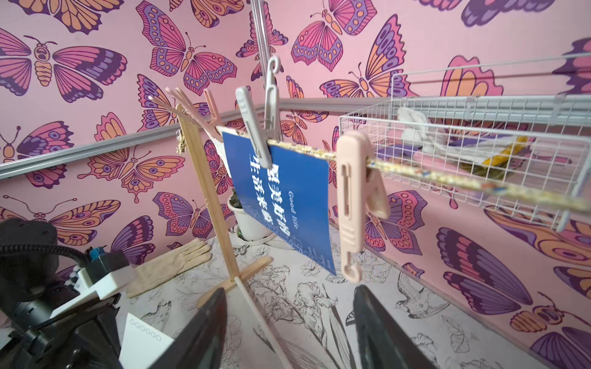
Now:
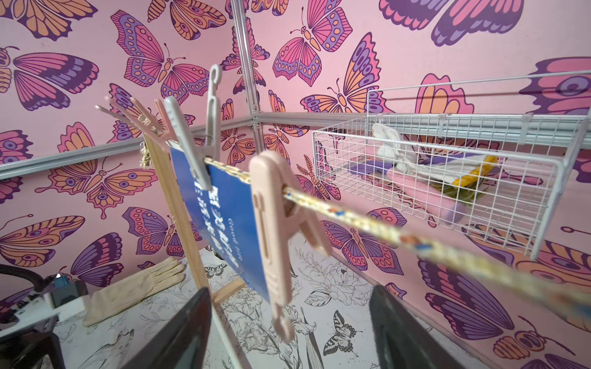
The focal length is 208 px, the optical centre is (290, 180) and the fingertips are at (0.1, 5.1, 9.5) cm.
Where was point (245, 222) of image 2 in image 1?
[309, 193]
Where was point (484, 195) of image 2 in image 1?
[513, 173]
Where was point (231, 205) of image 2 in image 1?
[294, 180]
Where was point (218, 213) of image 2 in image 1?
[277, 188]
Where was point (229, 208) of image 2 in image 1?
[289, 183]
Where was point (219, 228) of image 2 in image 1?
[275, 201]
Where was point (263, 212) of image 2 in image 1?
[349, 178]
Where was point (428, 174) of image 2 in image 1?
[457, 155]
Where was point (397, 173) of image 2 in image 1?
[426, 155]
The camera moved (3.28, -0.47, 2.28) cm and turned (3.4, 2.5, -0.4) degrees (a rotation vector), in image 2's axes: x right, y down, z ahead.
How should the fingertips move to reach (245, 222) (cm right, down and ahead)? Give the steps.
Same point in image 1: (309, 193)
Lens distortion: small
Without the rotation = (309, 193) rotated by (-3.4, -2.5, 0.4) degrees = (300, 205)
Parallax in x = 300 - 245 = 55 px
Pixels from centre = 300 - 290 = 10 px
Depth = (focal length * move right - pixels from centre * move ahead) / parallax = (208 * 3.28 - 10 * 2.28) / 55 = (682.24 - 22.8) / 55 = 659.44 / 55 = 12.0 cm
Right of the camera ≈ -2.6 cm
Down from the camera ≈ 2.2 cm
From the fingertips = (right, down, depth) - fingertips = (-2.6, 2.2, 12.0) - (0.1, 5.1, 9.5) = (-2.7, -2.9, 2.5) cm
Between the fingers? no
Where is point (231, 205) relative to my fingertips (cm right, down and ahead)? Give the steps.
Same point in image 1: (294, 180)
Lens distortion: small
Without the rotation = (294, 180) rotated by (-3.4, -2.5, 0.4) degrees = (285, 192)
Parallax in x = 285 - 231 = 54 px
Pixels from centre = 285 - 290 = -5 px
Depth = (focal length * move right - pixels from centre * move ahead) / parallax = (208 * 3.28 - (-5) * 2.28) / 54 = (682.24 - (-11.4)) / 54 = 693.64 / 54 = 12.8 cm
Right of the camera = (x - centre x) * depth / focal length = (231 - 290) * 12.8 / 208 = -3.6 cm
Down from the camera = (y - centre y) * depth / focal length = (205 - 180) * 12.8 / 208 = 1.5 cm
From the fingertips = (right, down, depth) - fingertips = (-3.6, 1.5, 12.8) - (0.1, 5.1, 9.5) = (-3.7, -3.6, 3.3) cm
Between the fingers? no
